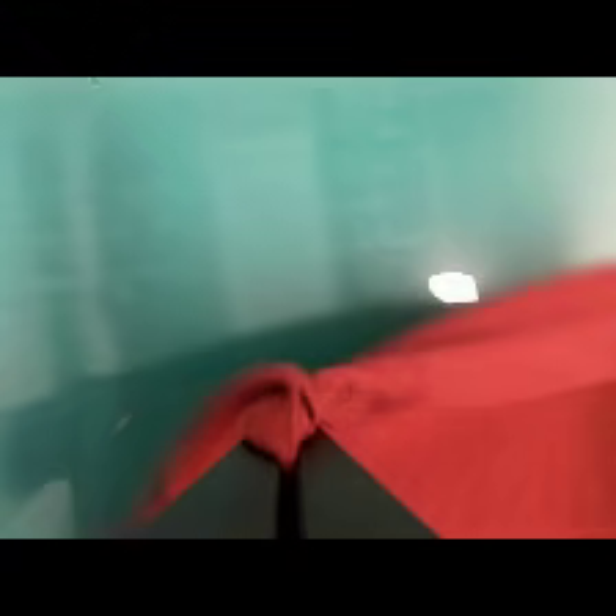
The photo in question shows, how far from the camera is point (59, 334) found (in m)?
0.307

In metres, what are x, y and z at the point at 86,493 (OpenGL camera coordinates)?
(-0.092, -0.080, -0.303)

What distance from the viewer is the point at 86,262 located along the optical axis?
315 mm

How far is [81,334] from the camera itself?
0.310m

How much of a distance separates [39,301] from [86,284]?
0.075 ft

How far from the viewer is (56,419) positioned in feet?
0.989

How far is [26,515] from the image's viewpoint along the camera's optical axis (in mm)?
292

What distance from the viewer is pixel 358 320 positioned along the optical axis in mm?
366

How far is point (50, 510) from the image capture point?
0.296 meters

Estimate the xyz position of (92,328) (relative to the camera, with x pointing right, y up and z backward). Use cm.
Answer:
(-9.2, -0.5, -31.3)

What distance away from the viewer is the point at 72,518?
0.299 metres

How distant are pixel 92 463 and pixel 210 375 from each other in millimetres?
70

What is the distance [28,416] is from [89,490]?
0.044m

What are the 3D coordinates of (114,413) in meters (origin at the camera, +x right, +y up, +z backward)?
(-0.082, -0.045, -0.312)

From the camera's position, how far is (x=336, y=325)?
0.361 meters

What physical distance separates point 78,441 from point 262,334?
0.104 metres

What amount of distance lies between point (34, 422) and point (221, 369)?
0.298ft

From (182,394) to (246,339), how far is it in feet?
0.142
